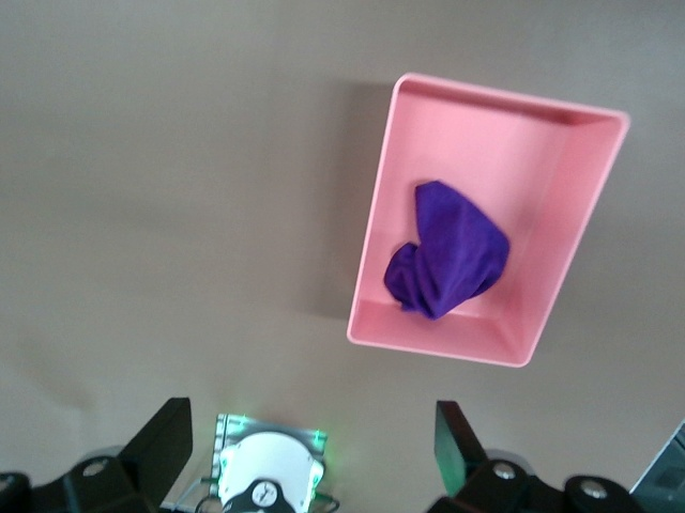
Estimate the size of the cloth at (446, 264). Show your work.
True size: about 16.1 cm
Edges: (427, 317), (470, 201)
Size in the image = sqrt((470 - 427)^2 + (317 - 201)^2) = 124 px
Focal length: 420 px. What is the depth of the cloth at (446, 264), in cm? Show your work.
Depth = focal length * true size / size in the image = 420 * 16.1 / 124 = 54.5 cm
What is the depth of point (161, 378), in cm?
69.0
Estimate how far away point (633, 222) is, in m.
0.554
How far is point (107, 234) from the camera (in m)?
0.585
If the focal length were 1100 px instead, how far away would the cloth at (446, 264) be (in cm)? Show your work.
Depth = focal length * true size / size in the image = 1100 * 16.1 / 124 = 142.8 cm
